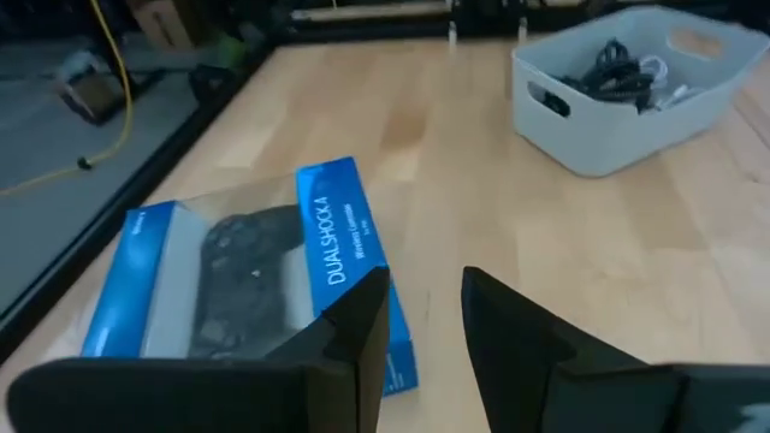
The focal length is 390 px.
do i go right to grab the blue box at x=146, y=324? (Y/N)
N

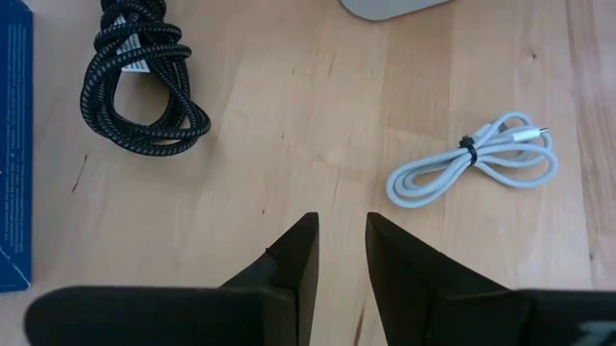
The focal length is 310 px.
do i go right to grab the blue box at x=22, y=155? (Y/N)
N

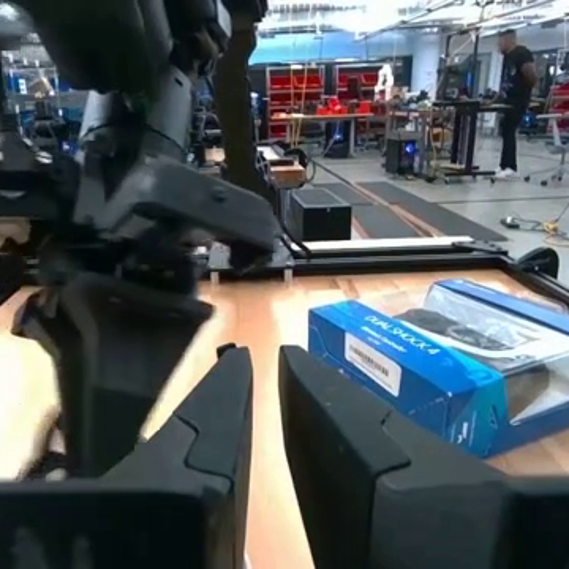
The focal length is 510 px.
do i go right to grab the blue box at x=498, y=370? (Y/N)
Y

